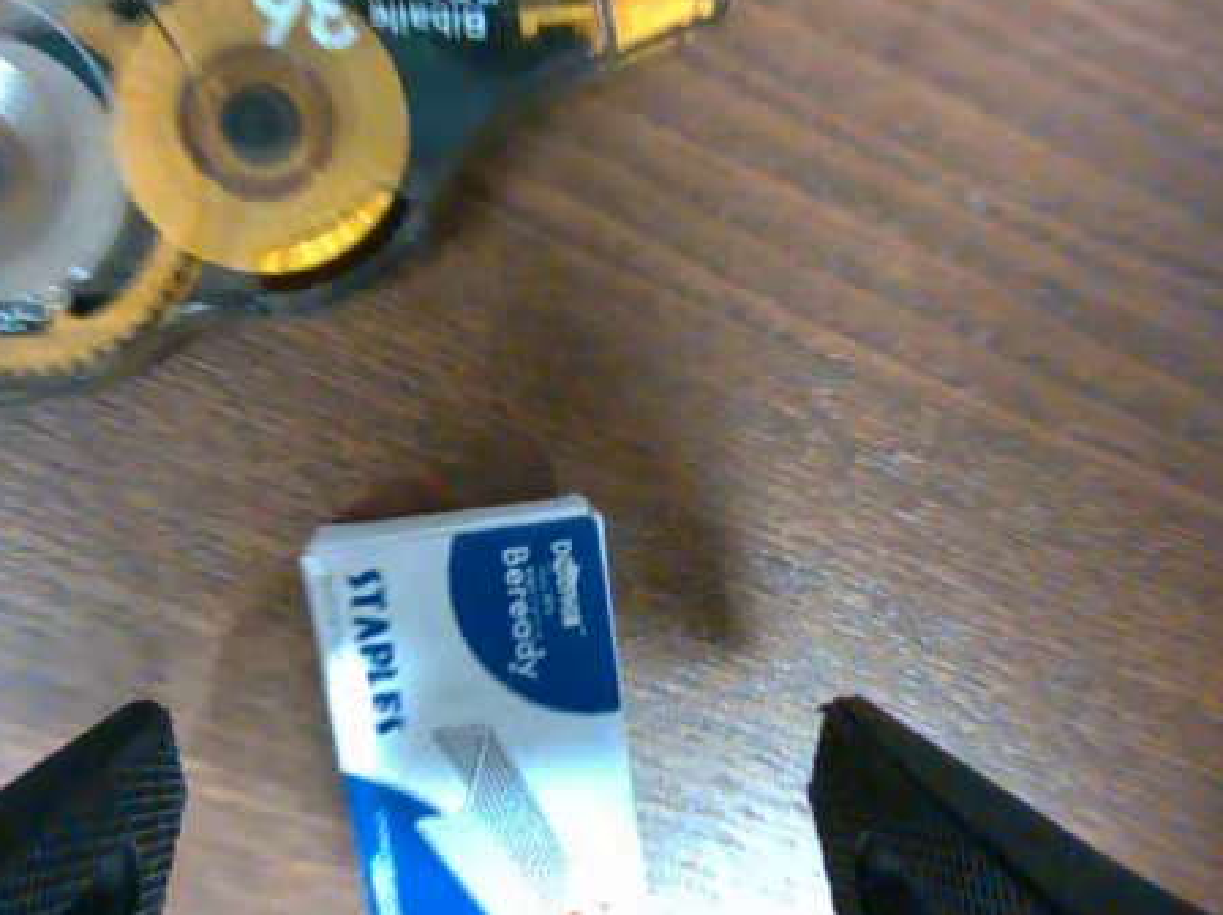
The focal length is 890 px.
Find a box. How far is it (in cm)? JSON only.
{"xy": [461, 597], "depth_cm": 8.9}
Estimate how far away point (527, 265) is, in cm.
10.4
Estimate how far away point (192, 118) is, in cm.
8.6
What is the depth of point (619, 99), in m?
0.103
